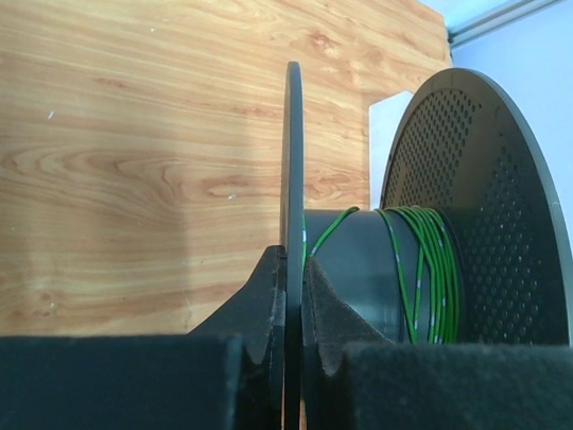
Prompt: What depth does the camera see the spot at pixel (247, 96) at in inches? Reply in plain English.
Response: The z-distance from the camera to the spot at pixel (247, 96) is 18.4 in.

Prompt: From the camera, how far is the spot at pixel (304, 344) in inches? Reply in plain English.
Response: The estimated depth of the spot at pixel (304, 344) from the camera is 3.0 in.

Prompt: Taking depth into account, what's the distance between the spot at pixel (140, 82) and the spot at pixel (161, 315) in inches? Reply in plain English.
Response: The spot at pixel (140, 82) and the spot at pixel (161, 315) sit about 7.7 in from each other.

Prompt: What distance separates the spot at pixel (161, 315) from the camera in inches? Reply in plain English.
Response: The spot at pixel (161, 315) sits 14.4 in from the camera.

